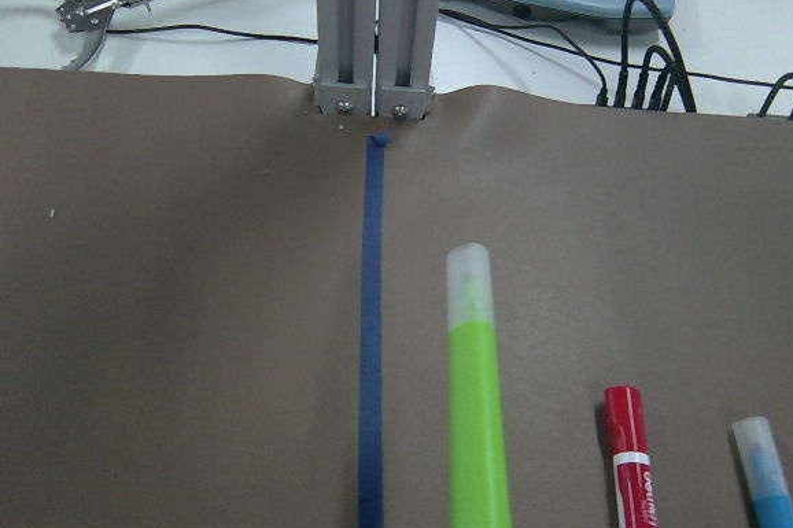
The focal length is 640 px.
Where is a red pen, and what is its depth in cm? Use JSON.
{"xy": [635, 497], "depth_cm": 26.1}
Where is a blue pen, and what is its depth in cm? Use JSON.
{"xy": [775, 514], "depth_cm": 26.6}
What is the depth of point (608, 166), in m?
0.389
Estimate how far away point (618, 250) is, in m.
0.353
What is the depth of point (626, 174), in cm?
38.7
